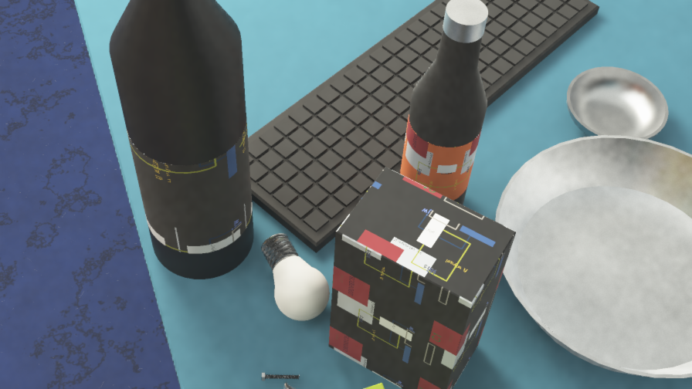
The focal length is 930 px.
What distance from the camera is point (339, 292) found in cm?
67.6

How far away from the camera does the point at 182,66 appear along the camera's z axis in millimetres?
592

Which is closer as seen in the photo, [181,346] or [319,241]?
[181,346]

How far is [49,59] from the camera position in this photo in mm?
2021

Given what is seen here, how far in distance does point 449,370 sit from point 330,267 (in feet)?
0.553

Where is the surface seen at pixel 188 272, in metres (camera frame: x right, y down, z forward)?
(-0.132, 0.065, 0.776)

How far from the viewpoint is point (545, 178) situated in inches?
32.85

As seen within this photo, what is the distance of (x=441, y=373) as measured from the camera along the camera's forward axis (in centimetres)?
67.8

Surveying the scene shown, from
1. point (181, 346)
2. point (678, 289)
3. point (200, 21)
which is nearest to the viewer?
point (200, 21)

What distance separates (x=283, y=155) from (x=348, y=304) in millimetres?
210

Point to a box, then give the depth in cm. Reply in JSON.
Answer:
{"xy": [414, 282], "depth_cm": 61.0}

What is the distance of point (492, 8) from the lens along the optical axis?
97.7cm

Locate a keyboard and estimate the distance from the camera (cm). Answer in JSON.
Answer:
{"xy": [372, 107], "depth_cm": 88.6}

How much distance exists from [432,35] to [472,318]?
1.325 feet

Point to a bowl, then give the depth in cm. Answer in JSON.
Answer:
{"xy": [616, 103], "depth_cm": 92.1}

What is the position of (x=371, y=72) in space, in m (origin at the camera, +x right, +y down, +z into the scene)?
(0.025, -0.120, 0.918)

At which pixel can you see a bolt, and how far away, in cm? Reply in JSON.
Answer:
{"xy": [278, 377], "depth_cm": 72.8}

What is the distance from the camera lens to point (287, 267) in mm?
750

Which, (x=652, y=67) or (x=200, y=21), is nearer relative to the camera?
(x=200, y=21)

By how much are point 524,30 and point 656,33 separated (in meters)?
0.151

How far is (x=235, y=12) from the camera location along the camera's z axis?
0.981 m
